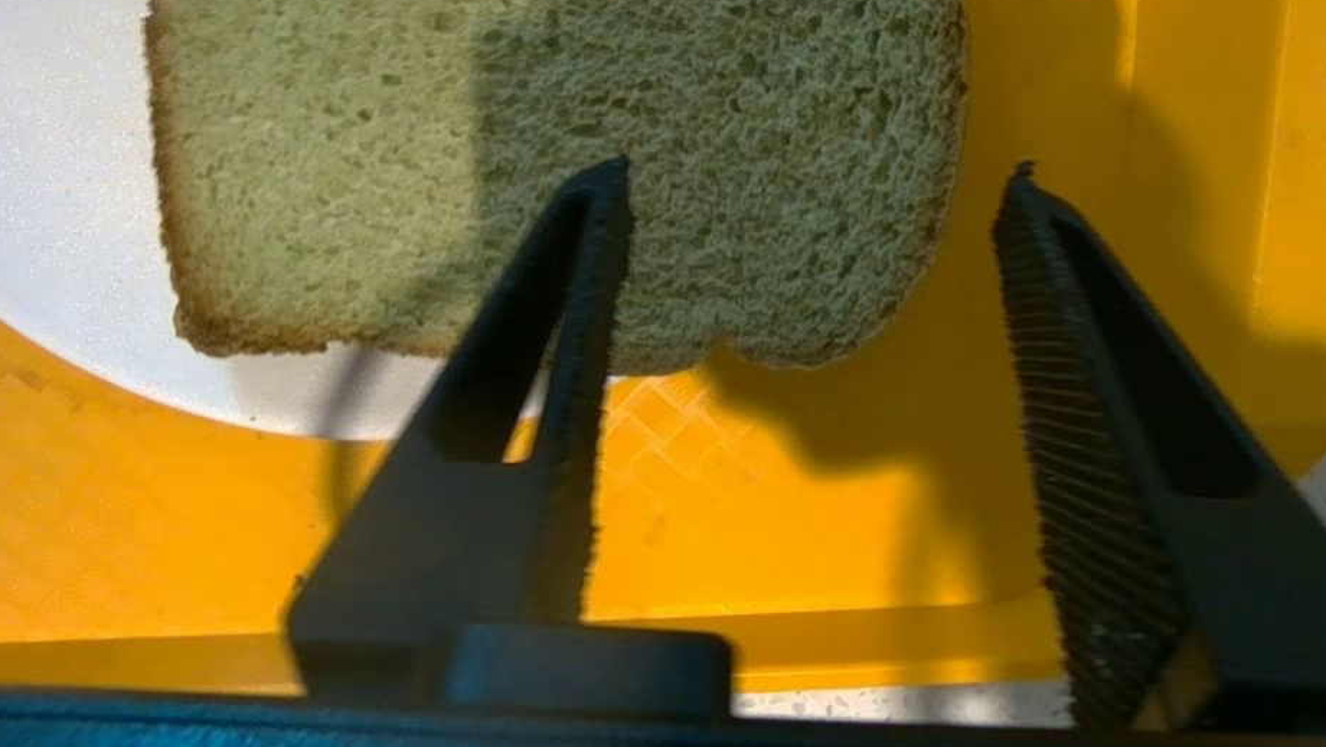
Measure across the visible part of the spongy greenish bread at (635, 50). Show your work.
Actual size ≈ 13.3 cm
Opposite edges: (146, 50), (964, 50)
Size in the image = 964 - 146 = 818 px
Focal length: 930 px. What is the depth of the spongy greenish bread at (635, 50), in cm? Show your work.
Depth = focal length · actual size / size in the image = 930 · 13.3 / 818 = 15.1 cm
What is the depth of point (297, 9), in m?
0.148
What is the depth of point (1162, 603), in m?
0.068
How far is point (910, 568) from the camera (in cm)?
21.3
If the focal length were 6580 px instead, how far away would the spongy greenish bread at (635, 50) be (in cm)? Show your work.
Depth = focal length · actual size / size in the image = 6580 · 13.3 / 818 = 107.0 cm
